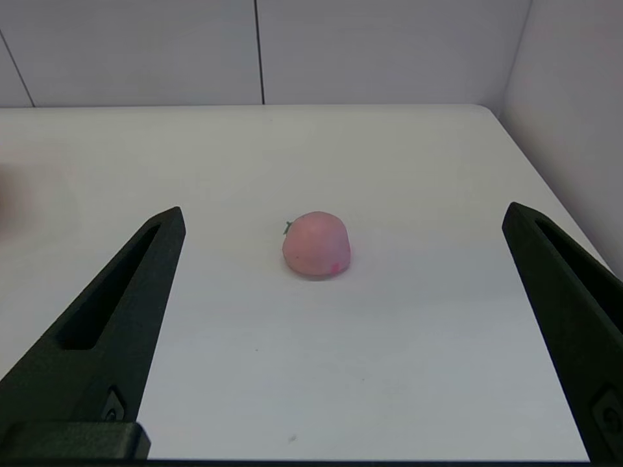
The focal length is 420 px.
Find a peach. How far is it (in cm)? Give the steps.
Location: (317, 244)
Edges: (308, 212), (323, 279)
Apparent size = √((323 - 308)² + (279 - 212)²) = 69 px
True size ≈ 5.8 cm
Depth = focal length · true size / apparent size = 420 · 5.8 / 69 = 35.3 cm
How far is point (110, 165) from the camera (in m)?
0.530
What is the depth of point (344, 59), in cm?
63.5
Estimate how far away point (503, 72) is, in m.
0.647
